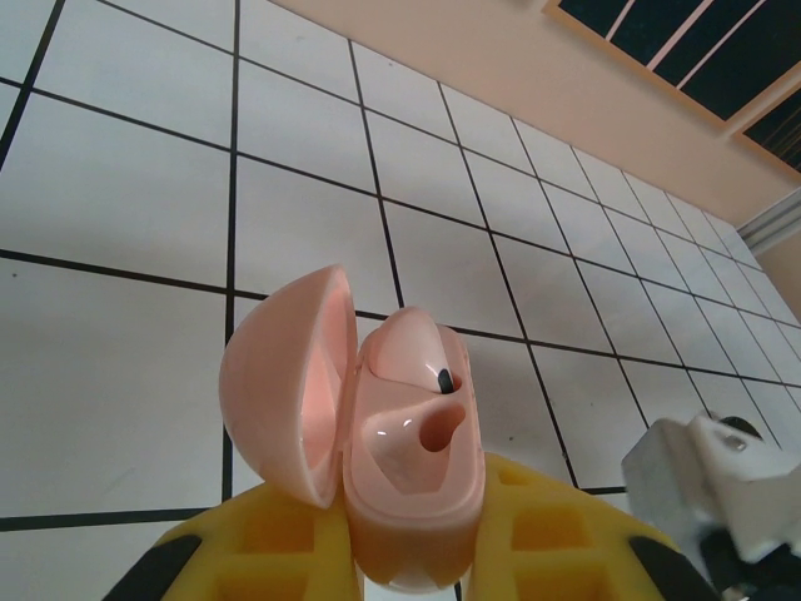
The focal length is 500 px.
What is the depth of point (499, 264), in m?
0.374
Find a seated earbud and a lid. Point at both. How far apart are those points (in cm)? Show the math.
Seated earbud: at (407, 353), depth: about 8.4 cm
Lid: at (290, 356), depth: about 6.7 cm
Gap in the image plane: about 1.6 cm
Depth gap = 8.4 - 6.7 = 1.7 cm
Distance = sqrt(gap in the image plane^2 + depth gap^2) = sqrt(1.6^2 + 1.7^2) = 2.3 cm
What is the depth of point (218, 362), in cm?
21.5
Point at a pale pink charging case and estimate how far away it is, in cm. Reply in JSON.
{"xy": [402, 522], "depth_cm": 6.3}
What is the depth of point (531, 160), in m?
0.510
